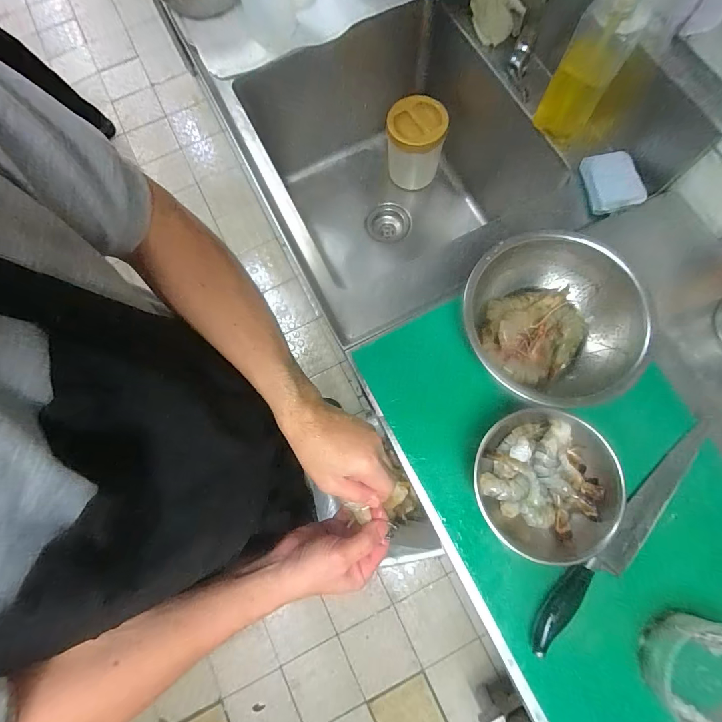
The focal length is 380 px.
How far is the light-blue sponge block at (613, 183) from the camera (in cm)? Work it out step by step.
Edge pixels: (583, 190), (639, 175)
Actual size parallel to the image plane: about 9.6 cm
Size in pixels = sqrt((639 - 583)^2 + (190 - 175)^2) = 58 px
Depth = focal length * actual size / size in pixels = 380 * 9.6 / 58 = 62.9 cm
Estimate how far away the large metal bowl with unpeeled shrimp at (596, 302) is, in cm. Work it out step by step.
Edge pixels: (462, 320), (652, 320)
Actual size parallel to the image plane: about 25.9 cm
Size in pixels = 652 - 462 = 190 px
Depth = focal length * actual size / size in pixels = 380 * 25.9 / 190 = 51.8 cm
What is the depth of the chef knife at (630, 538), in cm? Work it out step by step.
Edge pixels: (705, 438), (531, 639)
Actual size parallel to the image plane: about 33.5 cm
Size in pixels = sqrt((705 - 531)^2 + (639 - 438)^2) = 266 px
Depth = focal length * actual size / size in pixels = 380 * 33.5 / 266 = 47.9 cm
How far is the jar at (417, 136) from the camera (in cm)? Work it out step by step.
Edge pixels: (416, 94), (416, 191)
Actual size parallel to the image plane: about 24.1 cm
Size in pixels = 191 - 94 = 97 px
Depth = focal length * actual size / size in pixels = 380 * 24.1 / 97 = 94.4 cm
